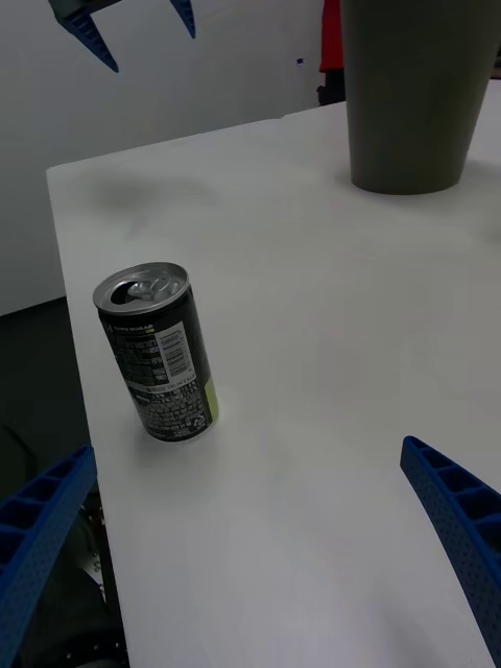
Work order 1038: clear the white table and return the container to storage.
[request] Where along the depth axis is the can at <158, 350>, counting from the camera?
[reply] 21.4 cm
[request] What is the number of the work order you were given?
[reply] 1038
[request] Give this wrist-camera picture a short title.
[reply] Opened drink can on white table
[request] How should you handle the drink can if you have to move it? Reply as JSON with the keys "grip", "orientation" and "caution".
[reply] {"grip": "gently around the sides, without crushing the thin wall", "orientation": "keep upright", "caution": "it is already open and may still hold liquid, and it stands near the table edge"}
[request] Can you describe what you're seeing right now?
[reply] An opened, dark drink can stands near the left edge of a white table, with a grayish bin-like container farther back and blue gripper fingers at the edges of the view.
